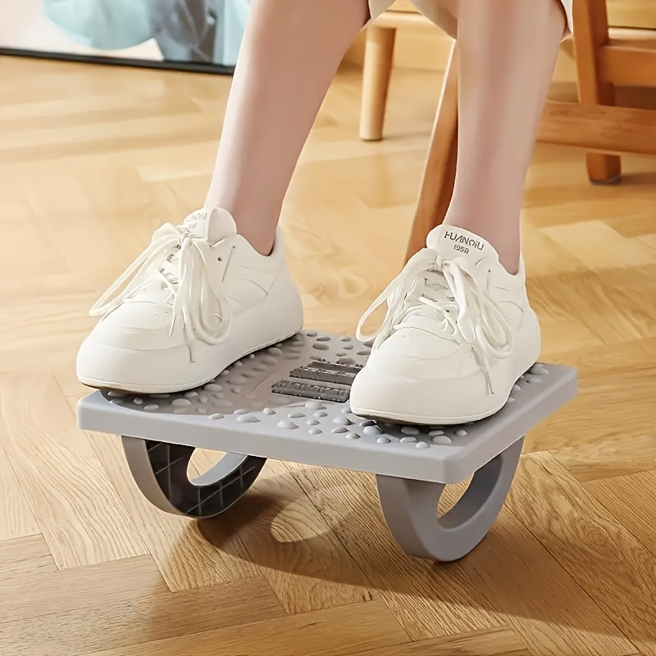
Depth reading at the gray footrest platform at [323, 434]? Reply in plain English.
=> The range from the camera to the gray footrest platform at [323, 434] is 1.46 metres.
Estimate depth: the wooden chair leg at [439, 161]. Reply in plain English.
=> From the lens, the wooden chair leg at [439, 161] is about 2.15 metres away.
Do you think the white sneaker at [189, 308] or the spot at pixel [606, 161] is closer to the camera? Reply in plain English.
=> In the depth comparison of the white sneaker at [189, 308] and the spot at pixel [606, 161], the closer one is the white sneaker at [189, 308].
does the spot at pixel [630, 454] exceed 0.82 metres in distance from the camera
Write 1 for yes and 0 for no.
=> 1
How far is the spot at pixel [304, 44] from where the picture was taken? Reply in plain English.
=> From the viewpoint of this photo, the spot at pixel [304, 44] is 1.63 metres away.
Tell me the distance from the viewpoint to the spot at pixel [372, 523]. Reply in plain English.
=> The estimated depth of the spot at pixel [372, 523] from the camera is 1.63 metres.
